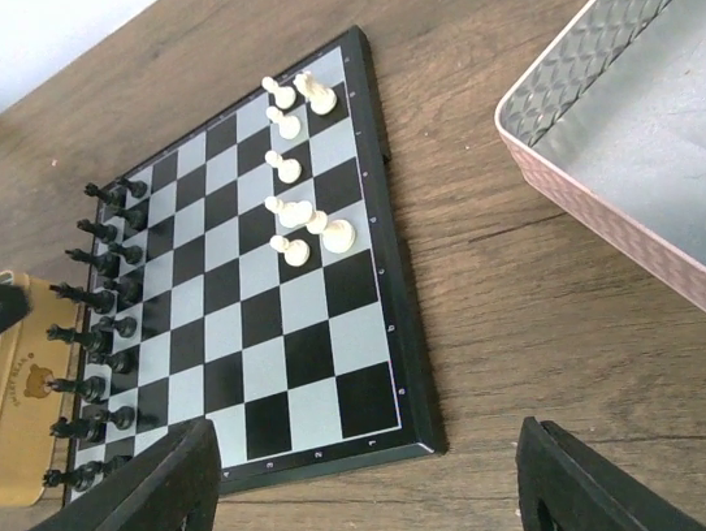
1. How much distance separates the camera from the board seen at <286, 348> (millimetres)?
286
2. Please compare the spot at <371, 120> and the spot at <356, 362> and say which is nearer to the camera.
spot at <356, 362>
3. Given 100 mm, is the spot at <260, 480> nearer the camera than that? Yes or no?
No.
4. hey which is further back, the spot at <408, 504> or the spot at <12, 462>
spot at <12, 462>
5. depth from camera for the spot at <341, 470>
Measure in millimetres.
245
